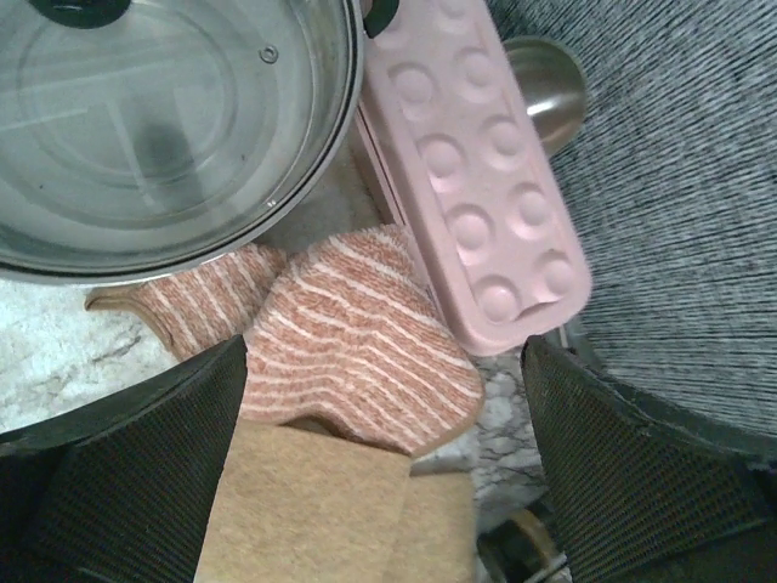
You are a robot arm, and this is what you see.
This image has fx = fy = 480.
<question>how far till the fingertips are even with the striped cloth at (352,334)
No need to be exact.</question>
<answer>64 mm</answer>
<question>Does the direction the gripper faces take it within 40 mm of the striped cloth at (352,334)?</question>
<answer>No</answer>
